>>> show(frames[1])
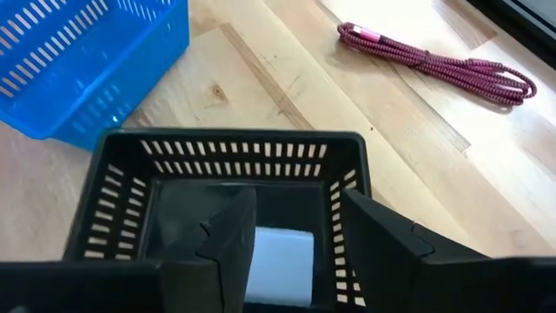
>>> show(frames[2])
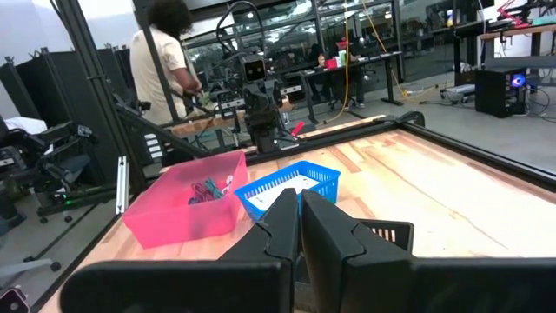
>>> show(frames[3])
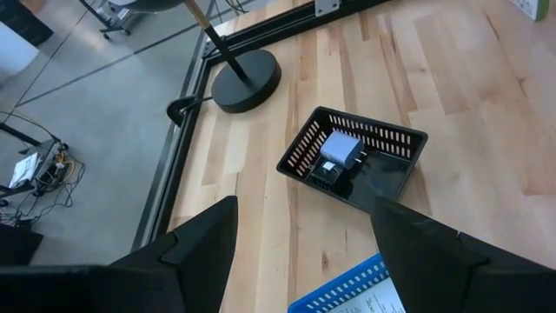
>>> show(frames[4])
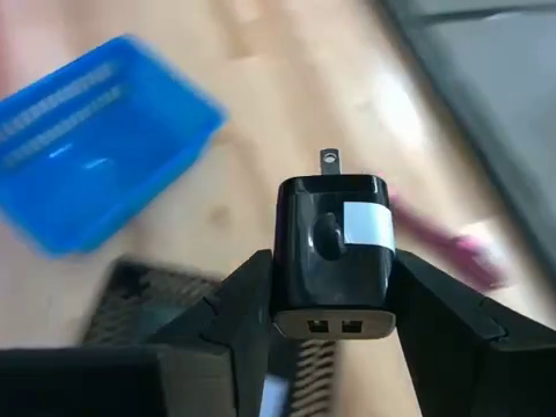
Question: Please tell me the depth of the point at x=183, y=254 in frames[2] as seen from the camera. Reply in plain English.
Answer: From where the picture was taken, the point at x=183, y=254 in frames[2] is about 17.4 in away.

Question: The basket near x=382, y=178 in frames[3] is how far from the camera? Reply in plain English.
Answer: The distance between the lens and the basket near x=382, y=178 in frames[3] is 14.2 in.

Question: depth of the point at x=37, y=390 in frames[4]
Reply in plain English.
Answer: Along the camera's viewing axis, the point at x=37, y=390 in frames[4] is 1.4 in out.

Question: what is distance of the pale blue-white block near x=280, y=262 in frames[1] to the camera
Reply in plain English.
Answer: By my estimate, the pale blue-white block near x=280, y=262 in frames[1] is 6.3 in from the camera.

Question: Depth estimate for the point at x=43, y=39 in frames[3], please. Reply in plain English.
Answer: The camera sees the point at x=43, y=39 in frames[3] at a depth of 159.5 in.

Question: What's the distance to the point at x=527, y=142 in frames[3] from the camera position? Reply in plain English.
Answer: By my estimate, the point at x=527, y=142 in frames[3] is 12.3 in from the camera.

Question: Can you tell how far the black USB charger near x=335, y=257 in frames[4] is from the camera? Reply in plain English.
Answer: From where the picture was taken, the black USB charger near x=335, y=257 in frames[4] is about 3.7 in away.

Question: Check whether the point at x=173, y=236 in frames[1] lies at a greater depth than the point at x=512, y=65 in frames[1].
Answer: no

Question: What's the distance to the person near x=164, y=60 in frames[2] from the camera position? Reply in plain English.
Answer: The range from the camera to the person near x=164, y=60 in frames[2] is 69.3 in.

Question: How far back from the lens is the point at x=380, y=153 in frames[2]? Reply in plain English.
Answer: The camera sees the point at x=380, y=153 in frames[2] at a depth of 25.3 in.

